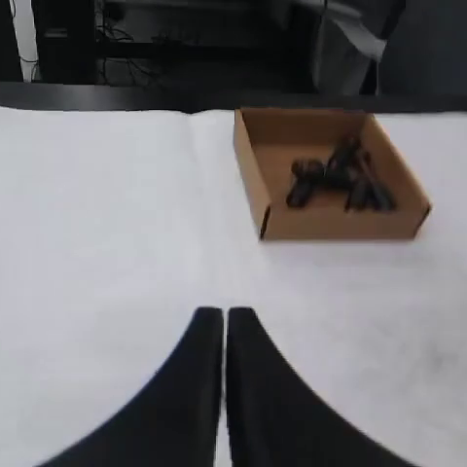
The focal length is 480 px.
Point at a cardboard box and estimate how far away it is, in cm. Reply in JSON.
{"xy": [345, 224], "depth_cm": 40.7}
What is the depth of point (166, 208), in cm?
43.5
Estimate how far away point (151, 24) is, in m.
2.337
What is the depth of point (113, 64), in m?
2.105
